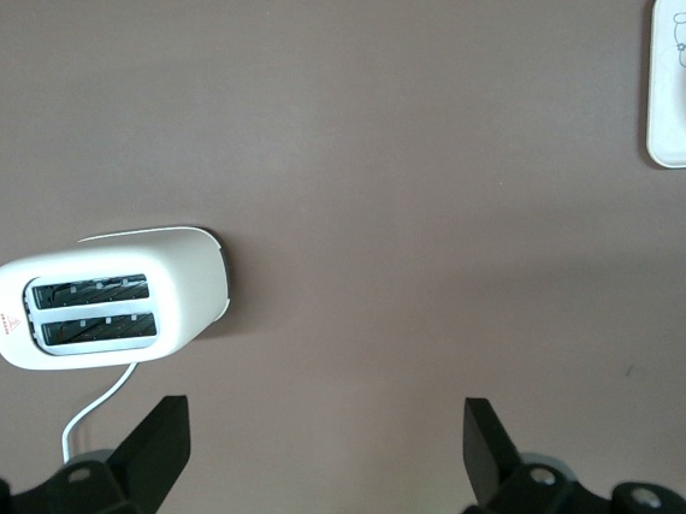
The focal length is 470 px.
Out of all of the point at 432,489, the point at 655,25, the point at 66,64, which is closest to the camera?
the point at 655,25

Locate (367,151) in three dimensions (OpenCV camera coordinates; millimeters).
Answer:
(32, -138, 606)

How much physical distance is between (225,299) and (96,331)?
0.520 feet

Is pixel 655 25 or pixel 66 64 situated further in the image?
pixel 66 64

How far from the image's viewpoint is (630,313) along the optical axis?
615 millimetres

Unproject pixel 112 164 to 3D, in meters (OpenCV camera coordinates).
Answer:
(-0.311, -0.125, 0.632)

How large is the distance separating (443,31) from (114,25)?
42.2 cm

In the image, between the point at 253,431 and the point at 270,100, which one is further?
the point at 253,431

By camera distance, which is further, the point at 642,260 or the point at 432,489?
the point at 432,489

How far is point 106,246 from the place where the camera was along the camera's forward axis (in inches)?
20.88

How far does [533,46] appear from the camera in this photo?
22.42 inches

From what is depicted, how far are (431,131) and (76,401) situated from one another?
63.7cm

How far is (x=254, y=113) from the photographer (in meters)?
0.608

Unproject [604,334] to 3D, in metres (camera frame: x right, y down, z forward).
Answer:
(0.356, 0.105, 0.622)

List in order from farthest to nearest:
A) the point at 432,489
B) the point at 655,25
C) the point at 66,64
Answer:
the point at 432,489 > the point at 66,64 > the point at 655,25

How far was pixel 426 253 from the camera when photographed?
24.50 inches

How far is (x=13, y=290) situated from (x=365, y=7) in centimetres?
51.5

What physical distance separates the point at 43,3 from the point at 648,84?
77.8cm

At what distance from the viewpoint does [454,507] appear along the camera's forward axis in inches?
26.77

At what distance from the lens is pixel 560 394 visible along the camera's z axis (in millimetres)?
641

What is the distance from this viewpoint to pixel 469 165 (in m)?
0.599

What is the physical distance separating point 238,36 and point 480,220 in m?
0.393

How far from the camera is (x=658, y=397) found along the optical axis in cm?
63.2
